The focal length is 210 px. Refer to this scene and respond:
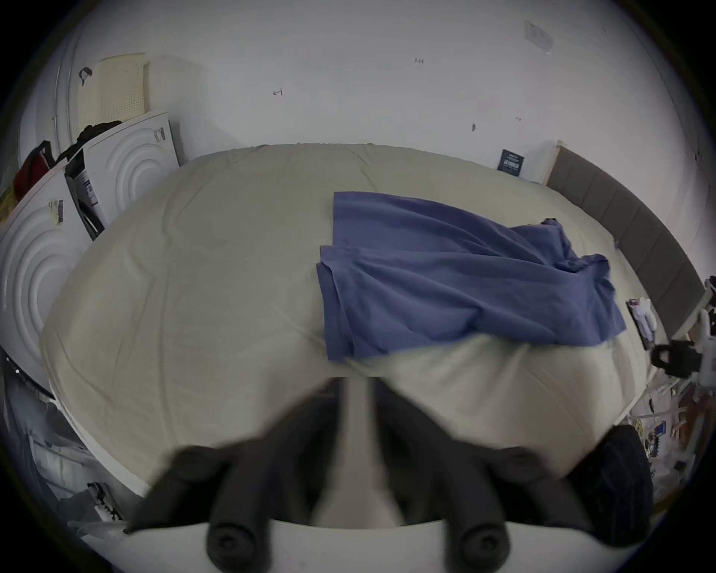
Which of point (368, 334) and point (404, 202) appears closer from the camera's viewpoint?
point (368, 334)

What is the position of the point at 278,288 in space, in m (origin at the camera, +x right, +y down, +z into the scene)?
(-0.089, 0.002, 0.227)

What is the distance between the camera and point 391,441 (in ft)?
0.221

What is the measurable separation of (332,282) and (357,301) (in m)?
0.039

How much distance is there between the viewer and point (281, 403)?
152 mm

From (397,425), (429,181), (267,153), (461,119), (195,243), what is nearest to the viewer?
(397,425)

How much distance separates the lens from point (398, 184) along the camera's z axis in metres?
0.451

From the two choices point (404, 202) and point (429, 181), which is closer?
point (404, 202)

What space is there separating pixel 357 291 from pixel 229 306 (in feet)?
0.472

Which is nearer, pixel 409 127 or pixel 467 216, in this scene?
pixel 467 216

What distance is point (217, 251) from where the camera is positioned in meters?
0.262

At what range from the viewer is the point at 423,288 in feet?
0.704

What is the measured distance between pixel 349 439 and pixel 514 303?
0.763 ft

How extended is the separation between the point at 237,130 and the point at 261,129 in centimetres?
14.0

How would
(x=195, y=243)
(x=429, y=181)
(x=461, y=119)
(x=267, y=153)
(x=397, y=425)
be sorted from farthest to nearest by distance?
(x=461, y=119) > (x=267, y=153) > (x=429, y=181) > (x=195, y=243) > (x=397, y=425)

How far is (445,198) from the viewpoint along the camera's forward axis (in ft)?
1.383

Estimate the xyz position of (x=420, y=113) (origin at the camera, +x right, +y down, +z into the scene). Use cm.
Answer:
(30.0, -83.9, 77.0)

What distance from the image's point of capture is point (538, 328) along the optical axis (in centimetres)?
19.0

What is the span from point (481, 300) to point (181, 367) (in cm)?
33.1

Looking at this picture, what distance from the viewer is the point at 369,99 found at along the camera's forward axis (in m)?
0.729

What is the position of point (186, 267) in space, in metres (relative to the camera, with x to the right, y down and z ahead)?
(-0.246, -0.028, 0.239)

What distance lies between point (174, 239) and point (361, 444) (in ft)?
1.357

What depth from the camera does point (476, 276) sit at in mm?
240
